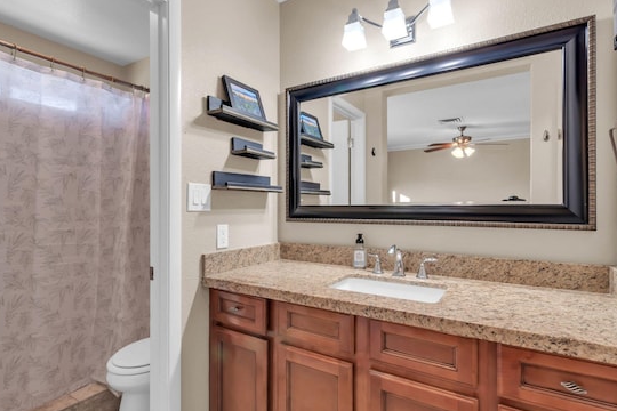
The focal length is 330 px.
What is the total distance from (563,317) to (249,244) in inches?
54.6

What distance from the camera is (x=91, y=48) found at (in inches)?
98.6

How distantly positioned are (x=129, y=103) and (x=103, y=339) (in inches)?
65.0

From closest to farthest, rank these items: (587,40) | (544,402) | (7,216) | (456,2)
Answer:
(544,402) < (587,40) < (456,2) < (7,216)

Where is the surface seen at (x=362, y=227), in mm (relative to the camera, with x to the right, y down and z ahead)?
(298, 121, 1775)

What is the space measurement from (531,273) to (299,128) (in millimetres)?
1379

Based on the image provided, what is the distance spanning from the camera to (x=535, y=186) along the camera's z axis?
1341mm

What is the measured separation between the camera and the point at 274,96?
202cm

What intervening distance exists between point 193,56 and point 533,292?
1755 mm

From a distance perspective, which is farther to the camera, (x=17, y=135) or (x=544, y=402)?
(x=17, y=135)

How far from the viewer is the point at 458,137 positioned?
5.00 ft

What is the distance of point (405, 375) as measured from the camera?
3.44 ft

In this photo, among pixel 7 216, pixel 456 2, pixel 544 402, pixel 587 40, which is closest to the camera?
pixel 544 402

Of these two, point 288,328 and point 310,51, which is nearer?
point 288,328

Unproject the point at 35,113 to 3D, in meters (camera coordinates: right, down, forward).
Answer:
(-1.61, -0.55, 1.96)

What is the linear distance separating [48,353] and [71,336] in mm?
136

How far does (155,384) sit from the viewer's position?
4.71 feet

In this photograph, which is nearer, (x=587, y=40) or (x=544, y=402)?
(x=544, y=402)

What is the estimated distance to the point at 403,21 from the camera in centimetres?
152

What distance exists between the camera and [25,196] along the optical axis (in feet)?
6.26

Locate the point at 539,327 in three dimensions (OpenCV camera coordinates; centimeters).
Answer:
(63, 33, 87)

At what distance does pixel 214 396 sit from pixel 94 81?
82.6 inches

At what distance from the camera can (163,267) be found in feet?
4.61
